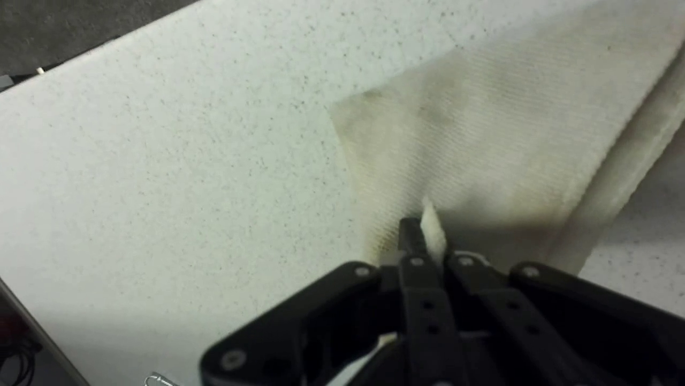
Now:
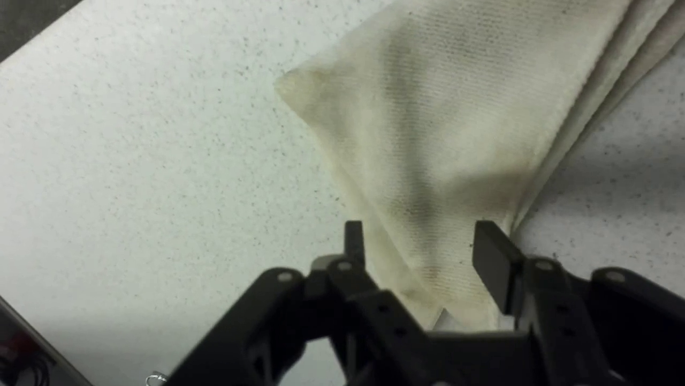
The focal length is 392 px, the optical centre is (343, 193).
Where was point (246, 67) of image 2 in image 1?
[302, 102]
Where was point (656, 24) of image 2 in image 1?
out of view
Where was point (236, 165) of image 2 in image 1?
[275, 188]
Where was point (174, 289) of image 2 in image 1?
[189, 296]
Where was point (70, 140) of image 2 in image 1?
[112, 145]
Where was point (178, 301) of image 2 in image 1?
[192, 307]
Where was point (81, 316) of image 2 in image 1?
[87, 311]
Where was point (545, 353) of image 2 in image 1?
on the gripper
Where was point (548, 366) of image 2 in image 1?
on the gripper
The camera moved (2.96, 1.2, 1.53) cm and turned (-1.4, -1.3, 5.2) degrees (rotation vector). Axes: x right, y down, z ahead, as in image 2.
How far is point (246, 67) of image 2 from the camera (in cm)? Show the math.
Match in image 1: (302, 102)
Lens distortion: small
Without the rotation = (302, 102) rotated by (1.4, 1.3, -5.2) degrees = (302, 96)
Shift in x = 302 - 246 = 56 px
Pixels from centre = 302 - 343 = -41 px
Depth = (focal length * move right - pixels from centre * move ahead) / shift = (392 * 2.96 - (-41) * 1.53) / 56 = (1160.32 - (-62.73)) / 56 = 1223.05 / 56 = 21.8 cm
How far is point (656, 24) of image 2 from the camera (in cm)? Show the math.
Match in image 1: out of view, so can't triangulate
Estimated depth ~ 14.7 cm
